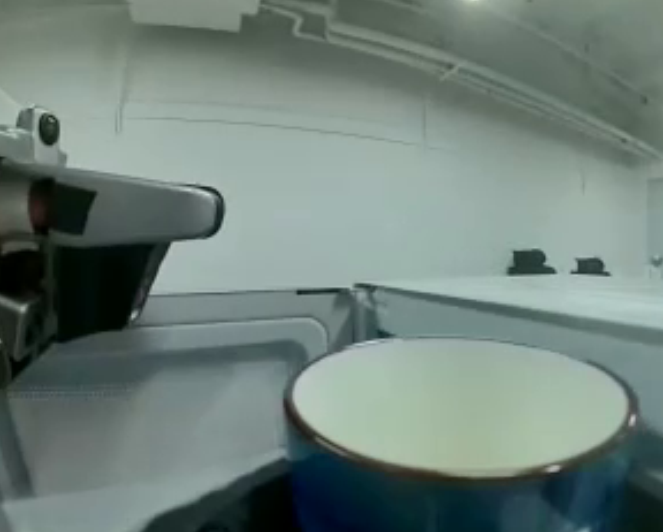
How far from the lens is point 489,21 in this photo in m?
3.165

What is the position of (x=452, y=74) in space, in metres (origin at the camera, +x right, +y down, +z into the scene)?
(1.022, -1.828, 2.934)

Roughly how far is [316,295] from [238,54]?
3.389m

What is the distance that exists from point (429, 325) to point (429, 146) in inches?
139.30

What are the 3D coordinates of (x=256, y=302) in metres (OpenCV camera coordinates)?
(-0.056, 0.027, 0.270)

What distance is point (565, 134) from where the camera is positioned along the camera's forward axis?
3794 millimetres

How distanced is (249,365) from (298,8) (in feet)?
9.932

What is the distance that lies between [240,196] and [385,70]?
184.5cm

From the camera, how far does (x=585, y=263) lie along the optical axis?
296.1 centimetres

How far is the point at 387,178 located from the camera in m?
3.287

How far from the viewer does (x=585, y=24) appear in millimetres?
2813

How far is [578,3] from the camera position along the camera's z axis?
2.543m

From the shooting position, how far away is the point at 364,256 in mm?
3258

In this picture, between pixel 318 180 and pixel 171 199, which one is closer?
pixel 171 199

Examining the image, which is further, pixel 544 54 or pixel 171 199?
pixel 544 54

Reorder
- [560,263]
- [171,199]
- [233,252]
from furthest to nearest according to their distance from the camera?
[560,263], [233,252], [171,199]

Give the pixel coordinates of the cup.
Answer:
(454, 491)

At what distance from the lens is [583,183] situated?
12.707 ft
